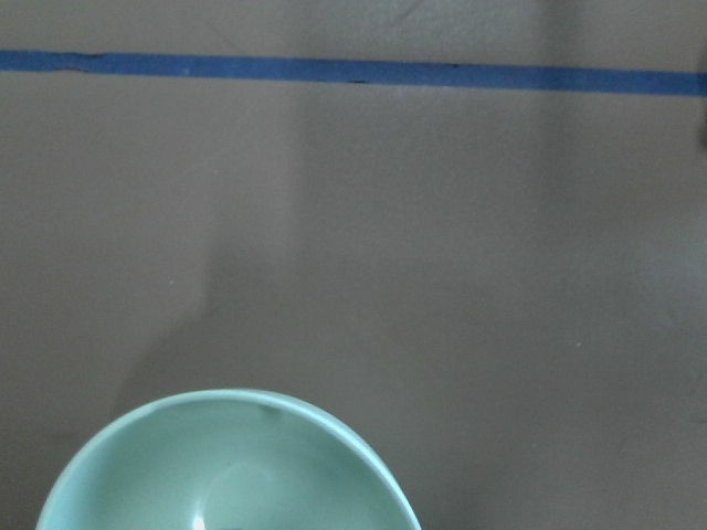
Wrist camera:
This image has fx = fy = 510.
Report the depth value at the point at (589, 165). (Unit: cm)
=> about 21.1 cm
distance camera the point at (143, 263)
(Unit: cm)
=> about 22.9 cm
Quick one: depth of the point at (633, 398) in cm?
=> about 21.0 cm
Does the gap between the lens and the point at (471, 510) exceed 40 cm?
=> no
the depth at the point at (51, 250) in cm?
=> about 23.4 cm
What depth does the camera see the point at (450, 401) at in cm?
=> about 21.6 cm
Say whether the point at (537, 390) is located less than 9 cm from the camera that shot this.
=> no
